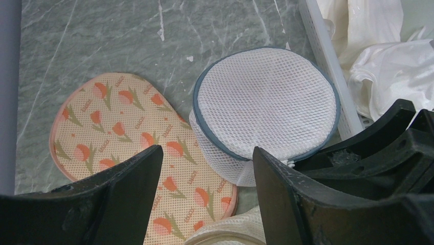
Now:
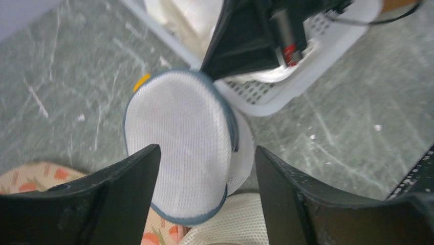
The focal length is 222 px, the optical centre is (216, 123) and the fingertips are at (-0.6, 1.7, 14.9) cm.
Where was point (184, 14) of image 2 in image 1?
[349, 20]
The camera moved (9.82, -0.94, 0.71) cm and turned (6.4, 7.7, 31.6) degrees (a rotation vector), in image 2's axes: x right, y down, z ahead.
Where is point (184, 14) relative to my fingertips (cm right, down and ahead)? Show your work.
In image 1: (349, 20)
Lens distortion: small
Corrected for the turn = (349, 20) rotated by (-6.4, -7.7, -31.6) degrees = (249, 11)
Disparity in x = 249 - 184 = 65 px
Pixels from centre = 249 - 216 = 33 px
Depth = (focal length * move right - pixels from centre * move ahead) / disparity = (222 * 9.82 - 33 * 0.71) / 65 = (2180.04 - 23.43) / 65 = 2156.61 / 65 = 33.2 cm
Right of the camera ≈ -4.8 cm
Down from the camera ≈ -16.6 cm
From the fingertips = (right, down, depth) - fingertips = (-4.8, -16.6, 33.2) - (-0.6, 1.7, 14.9) = (-4.2, -18.3, 18.3) cm
Between the fingers? no
